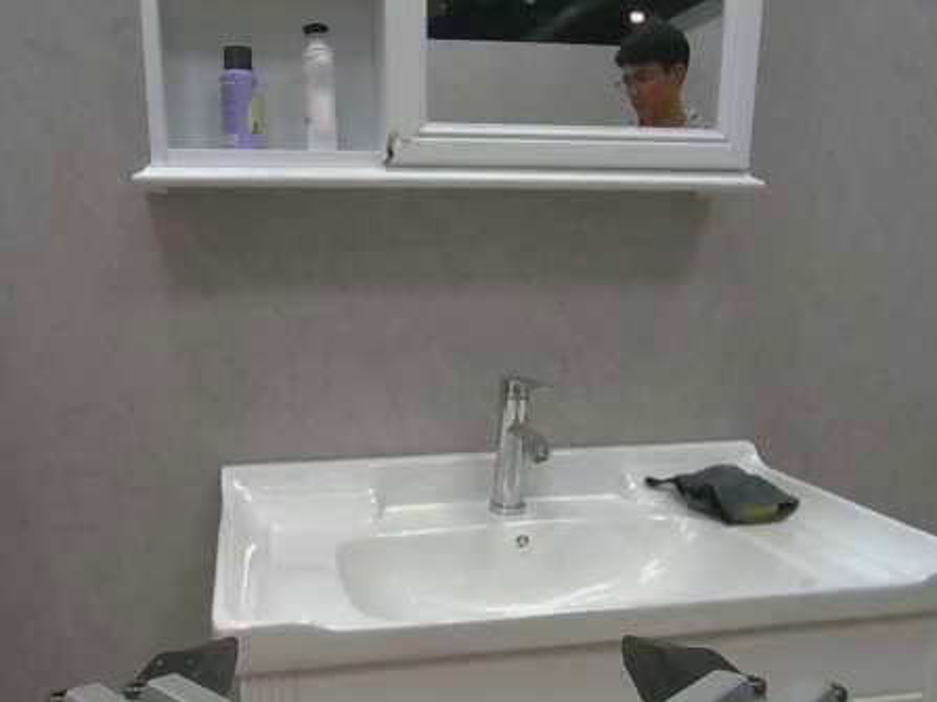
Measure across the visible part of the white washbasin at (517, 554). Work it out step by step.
Physical size ~ 79.3 cm
Endpoints: (215, 570), (923, 533)
Apparent size = sqrt((923 - 215)**2 + (570 - 533)**2) = 709 px
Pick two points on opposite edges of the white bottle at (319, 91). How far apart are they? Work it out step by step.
Physical size ~ 15.0 cm
Endpoints: (316, 23), (323, 149)
Apparent size = sqrt((323 - 316)**2 + (149 - 23)**2) = 126 px
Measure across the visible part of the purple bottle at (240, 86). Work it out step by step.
Physical size ~ 12.1 cm
Endpoints: (238, 44), (243, 147)
Apparent size = sqrt((243 - 238)**2 + (147 - 44)**2) = 103 px
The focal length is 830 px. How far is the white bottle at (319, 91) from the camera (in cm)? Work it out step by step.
Depth = focal length * physical size / apparent size = 830 * 15.0 / 126 = 98.8 cm
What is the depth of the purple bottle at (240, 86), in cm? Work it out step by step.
Depth = focal length * physical size / apparent size = 830 * 12.1 / 103 = 97.5 cm
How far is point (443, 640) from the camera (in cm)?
74.7
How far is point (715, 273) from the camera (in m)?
1.214
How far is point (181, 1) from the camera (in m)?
0.998
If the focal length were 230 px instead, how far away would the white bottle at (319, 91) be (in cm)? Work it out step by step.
Depth = focal length * physical size / apparent size = 230 * 15.0 / 126 = 27.4 cm
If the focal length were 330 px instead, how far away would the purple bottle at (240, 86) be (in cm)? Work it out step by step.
Depth = focal length * physical size / apparent size = 330 * 12.1 / 103 = 38.8 cm
